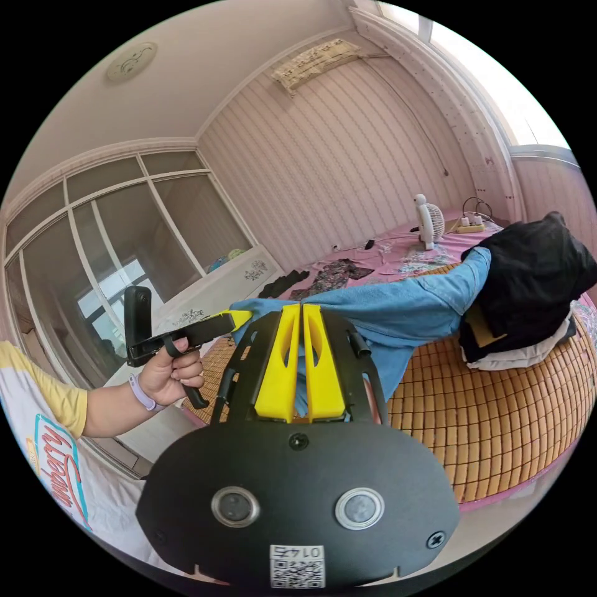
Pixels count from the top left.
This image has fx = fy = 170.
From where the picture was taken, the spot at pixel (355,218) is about 1.7 m away.
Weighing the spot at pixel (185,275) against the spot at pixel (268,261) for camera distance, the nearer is the spot at pixel (185,275).
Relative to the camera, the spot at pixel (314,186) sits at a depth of 1.7 m.
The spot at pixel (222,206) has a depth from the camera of 2.1 m.
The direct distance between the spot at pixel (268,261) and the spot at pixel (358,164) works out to 1.6 m.
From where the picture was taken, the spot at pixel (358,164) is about 1.4 m away.
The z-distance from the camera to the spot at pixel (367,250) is 1.4 m.
